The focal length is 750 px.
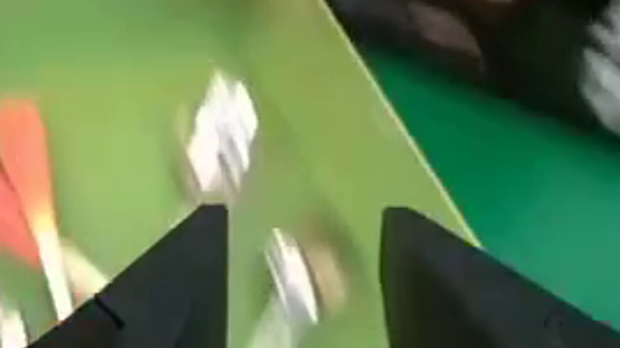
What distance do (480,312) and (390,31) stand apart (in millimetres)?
333

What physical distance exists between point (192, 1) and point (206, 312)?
0.285 metres

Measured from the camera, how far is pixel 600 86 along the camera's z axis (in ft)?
1.291

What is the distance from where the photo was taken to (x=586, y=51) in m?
0.380

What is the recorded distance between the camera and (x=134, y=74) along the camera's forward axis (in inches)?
13.44

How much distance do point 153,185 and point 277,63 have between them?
8.0cm

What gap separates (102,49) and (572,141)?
0.242 meters

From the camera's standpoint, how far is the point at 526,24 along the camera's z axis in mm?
379

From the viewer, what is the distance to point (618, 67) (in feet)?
1.305

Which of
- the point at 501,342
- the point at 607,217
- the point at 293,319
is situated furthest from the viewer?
the point at 607,217

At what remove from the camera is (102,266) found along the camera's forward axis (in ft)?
0.932

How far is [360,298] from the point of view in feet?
0.989

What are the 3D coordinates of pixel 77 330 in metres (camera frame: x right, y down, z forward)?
(-0.022, 0.015, 0.069)

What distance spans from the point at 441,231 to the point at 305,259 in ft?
0.692

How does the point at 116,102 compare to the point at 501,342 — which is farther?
the point at 116,102

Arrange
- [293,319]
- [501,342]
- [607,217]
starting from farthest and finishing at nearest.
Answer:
[607,217] → [293,319] → [501,342]

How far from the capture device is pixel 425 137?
14.83 inches

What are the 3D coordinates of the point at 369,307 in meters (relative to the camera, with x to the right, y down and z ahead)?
(0.022, 0.052, 0.301)

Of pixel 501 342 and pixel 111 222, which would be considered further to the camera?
pixel 111 222

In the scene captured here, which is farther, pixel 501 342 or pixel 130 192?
pixel 130 192

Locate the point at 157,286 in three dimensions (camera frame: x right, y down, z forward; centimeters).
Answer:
(-1.6, 1.2, 7.8)

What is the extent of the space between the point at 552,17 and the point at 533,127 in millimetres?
60

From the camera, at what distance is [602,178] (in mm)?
390
